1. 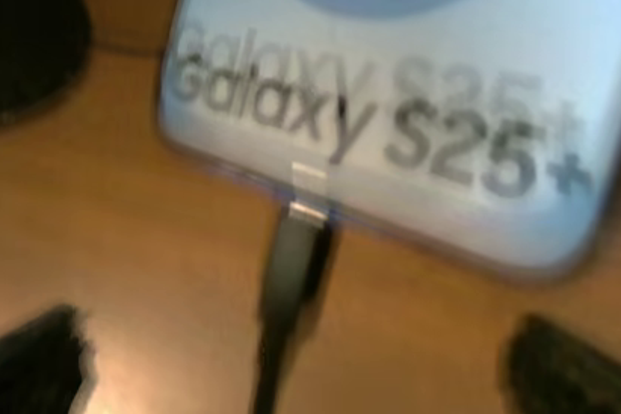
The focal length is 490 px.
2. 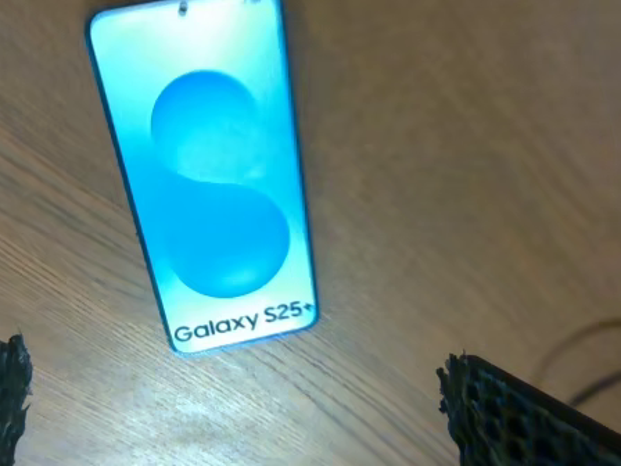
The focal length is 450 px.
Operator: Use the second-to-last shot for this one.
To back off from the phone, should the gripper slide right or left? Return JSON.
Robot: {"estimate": "left"}
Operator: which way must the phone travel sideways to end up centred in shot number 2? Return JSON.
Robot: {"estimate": "right"}
